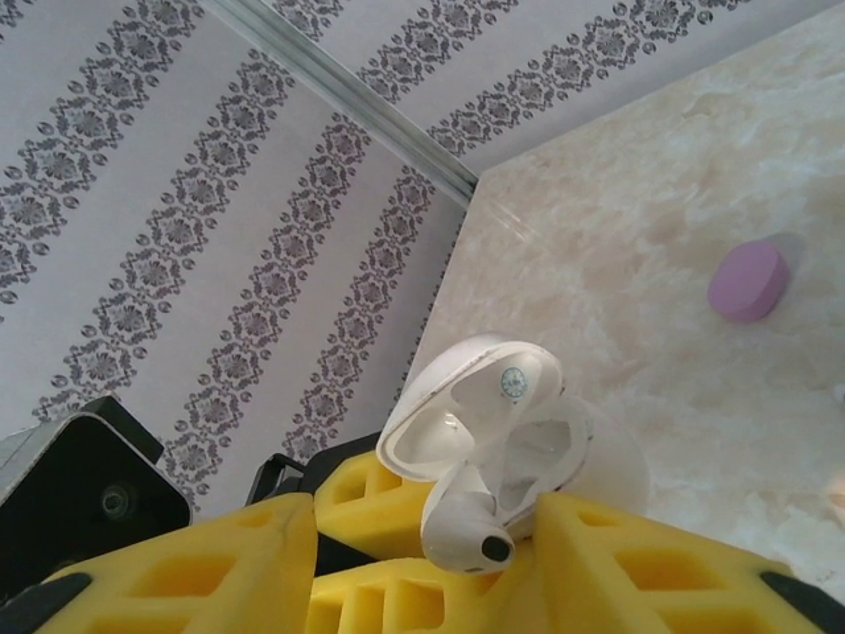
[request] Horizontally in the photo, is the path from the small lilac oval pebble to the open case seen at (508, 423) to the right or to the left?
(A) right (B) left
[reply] (B) left
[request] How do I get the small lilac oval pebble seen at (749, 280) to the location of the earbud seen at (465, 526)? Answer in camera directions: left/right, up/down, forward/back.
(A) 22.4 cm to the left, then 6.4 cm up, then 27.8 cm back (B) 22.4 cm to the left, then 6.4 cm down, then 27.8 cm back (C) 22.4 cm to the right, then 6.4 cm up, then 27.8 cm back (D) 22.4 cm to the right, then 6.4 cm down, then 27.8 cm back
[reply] (B) 22.4 cm to the left, then 6.4 cm down, then 27.8 cm back
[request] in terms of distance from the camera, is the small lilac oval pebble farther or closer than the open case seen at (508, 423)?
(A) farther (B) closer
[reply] (A) farther
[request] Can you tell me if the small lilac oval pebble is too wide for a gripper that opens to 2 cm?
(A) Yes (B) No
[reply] (A) Yes
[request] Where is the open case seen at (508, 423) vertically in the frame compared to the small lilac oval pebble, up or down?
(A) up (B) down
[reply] (B) down
